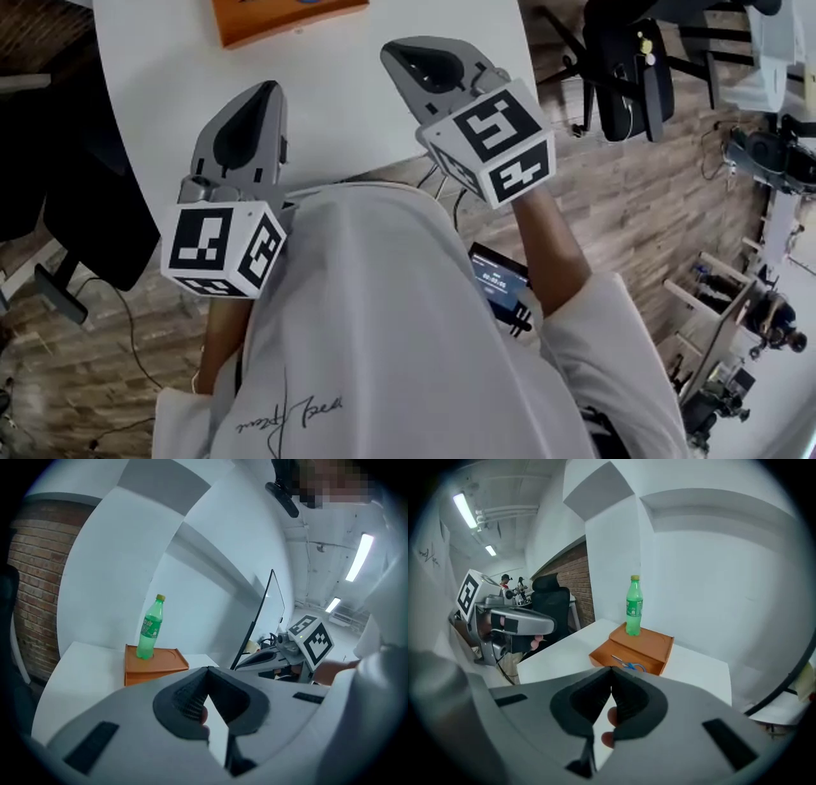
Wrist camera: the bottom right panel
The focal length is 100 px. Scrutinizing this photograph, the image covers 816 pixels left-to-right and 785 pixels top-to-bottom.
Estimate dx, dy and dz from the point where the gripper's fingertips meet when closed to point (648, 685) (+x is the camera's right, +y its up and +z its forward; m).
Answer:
(0.035, 0.005, -0.045)

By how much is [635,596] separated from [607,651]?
0.252m

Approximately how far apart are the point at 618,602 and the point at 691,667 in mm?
490

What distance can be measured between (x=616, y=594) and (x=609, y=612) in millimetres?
147

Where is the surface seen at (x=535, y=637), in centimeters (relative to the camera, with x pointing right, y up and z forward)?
(-13.6, -3.0, 14.6)

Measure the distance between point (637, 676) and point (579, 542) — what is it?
1.092m

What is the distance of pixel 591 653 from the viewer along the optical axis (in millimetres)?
344

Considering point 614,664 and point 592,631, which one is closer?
point 614,664

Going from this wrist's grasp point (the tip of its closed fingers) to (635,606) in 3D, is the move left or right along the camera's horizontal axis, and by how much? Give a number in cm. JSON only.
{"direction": "right", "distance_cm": 9.3}

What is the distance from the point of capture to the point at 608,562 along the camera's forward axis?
1.656ft

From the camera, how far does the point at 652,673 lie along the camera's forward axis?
11.73 inches

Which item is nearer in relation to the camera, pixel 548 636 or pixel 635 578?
pixel 635 578

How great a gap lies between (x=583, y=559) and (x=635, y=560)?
75.3 centimetres

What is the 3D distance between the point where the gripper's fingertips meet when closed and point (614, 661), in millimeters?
278

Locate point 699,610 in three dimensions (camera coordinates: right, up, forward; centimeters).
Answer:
(49.6, 5.7, 42.6)

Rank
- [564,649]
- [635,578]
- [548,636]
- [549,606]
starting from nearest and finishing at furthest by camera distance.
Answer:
[635,578], [564,649], [549,606], [548,636]

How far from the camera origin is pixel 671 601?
0.523m

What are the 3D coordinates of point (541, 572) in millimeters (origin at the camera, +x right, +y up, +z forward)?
(-1990, 1387, 2189)

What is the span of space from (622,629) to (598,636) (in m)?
0.152

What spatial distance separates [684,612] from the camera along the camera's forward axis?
0.491m

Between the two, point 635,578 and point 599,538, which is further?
point 599,538

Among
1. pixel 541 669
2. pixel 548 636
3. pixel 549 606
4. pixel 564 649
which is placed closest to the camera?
pixel 541 669

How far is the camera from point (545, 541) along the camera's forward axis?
1099mm

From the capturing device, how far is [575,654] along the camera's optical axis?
1.342 feet

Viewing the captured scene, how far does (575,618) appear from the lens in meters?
1.445

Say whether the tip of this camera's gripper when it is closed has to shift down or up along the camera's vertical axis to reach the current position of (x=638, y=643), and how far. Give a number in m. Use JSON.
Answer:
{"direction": "down", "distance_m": 0.034}

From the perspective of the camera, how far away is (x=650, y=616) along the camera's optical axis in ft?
2.101
